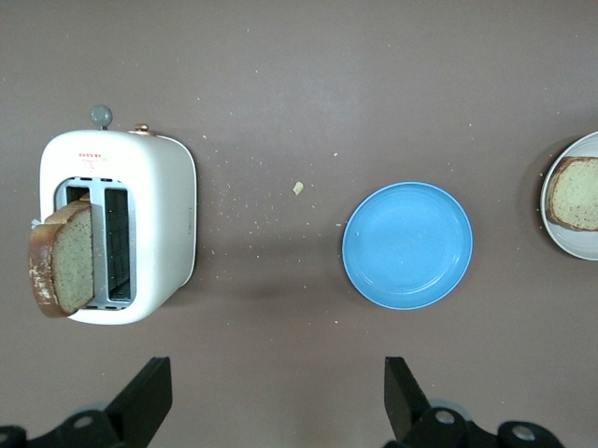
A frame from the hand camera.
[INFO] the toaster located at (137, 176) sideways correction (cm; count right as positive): -16.6
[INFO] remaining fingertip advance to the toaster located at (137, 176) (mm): 232
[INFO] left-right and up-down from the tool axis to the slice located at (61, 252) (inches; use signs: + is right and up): [-8.7, 0.9]
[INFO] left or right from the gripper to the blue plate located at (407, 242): right
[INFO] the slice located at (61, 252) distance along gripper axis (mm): 181
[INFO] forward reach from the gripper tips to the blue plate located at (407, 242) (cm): 40.2
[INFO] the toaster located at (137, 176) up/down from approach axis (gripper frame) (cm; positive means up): 9.7
